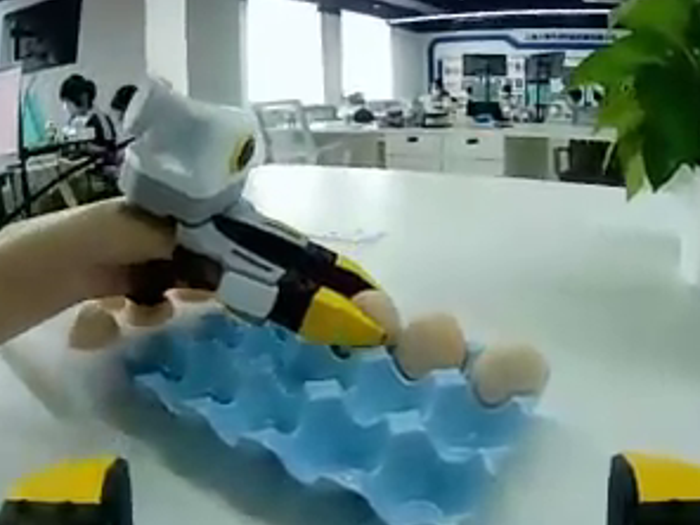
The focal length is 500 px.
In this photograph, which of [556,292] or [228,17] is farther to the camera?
[228,17]

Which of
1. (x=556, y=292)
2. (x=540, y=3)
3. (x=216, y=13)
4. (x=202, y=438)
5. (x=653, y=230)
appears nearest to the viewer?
(x=202, y=438)

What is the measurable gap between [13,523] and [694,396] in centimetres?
35.5

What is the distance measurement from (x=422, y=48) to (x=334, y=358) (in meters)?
5.874

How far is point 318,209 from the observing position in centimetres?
84.8

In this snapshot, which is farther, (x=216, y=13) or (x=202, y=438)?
(x=216, y=13)

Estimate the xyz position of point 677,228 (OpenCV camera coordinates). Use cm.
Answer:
(49.4, -4.4, 63.6)

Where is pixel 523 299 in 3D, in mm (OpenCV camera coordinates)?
(163, 36, 450)

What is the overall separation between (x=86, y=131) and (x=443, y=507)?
2465 mm

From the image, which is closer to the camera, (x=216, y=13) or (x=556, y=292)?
(x=556, y=292)

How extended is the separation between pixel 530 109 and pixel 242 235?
5532 mm

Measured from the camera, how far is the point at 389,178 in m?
1.129

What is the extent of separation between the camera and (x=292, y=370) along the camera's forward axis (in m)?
0.296

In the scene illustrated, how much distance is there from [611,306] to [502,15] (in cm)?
581.0

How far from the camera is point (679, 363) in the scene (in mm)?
307

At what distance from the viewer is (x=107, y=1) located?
4.259m

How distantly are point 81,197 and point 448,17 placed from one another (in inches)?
186.95

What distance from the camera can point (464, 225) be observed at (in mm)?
704

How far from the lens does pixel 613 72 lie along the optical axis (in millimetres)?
413

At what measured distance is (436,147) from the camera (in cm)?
290.4

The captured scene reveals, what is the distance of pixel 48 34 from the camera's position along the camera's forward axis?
1811 millimetres

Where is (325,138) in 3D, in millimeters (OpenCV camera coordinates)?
(-168, -821, 3232)

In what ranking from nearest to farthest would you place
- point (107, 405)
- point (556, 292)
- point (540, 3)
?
point (107, 405), point (556, 292), point (540, 3)
